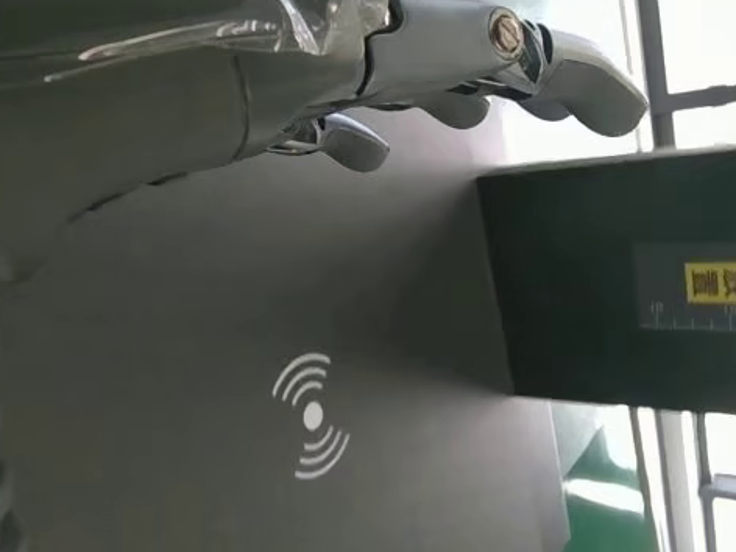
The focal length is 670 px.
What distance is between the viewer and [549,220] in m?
0.33

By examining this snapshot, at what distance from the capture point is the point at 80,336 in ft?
0.61

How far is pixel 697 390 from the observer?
30.0cm

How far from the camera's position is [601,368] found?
1.085 feet

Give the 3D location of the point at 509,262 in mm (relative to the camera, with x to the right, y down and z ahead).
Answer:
(75, -7, 347)

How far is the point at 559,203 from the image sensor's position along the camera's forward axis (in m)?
0.32

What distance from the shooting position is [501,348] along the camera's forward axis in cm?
37.5

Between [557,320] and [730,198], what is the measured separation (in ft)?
0.35

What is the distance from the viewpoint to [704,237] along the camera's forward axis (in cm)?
27.7

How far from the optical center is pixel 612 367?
1.069 feet

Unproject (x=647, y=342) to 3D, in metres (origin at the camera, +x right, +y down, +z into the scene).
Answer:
(0.135, 0.032, 0.309)

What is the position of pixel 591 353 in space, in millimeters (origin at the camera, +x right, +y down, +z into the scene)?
(115, 39, 331)

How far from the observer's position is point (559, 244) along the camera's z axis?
325 mm
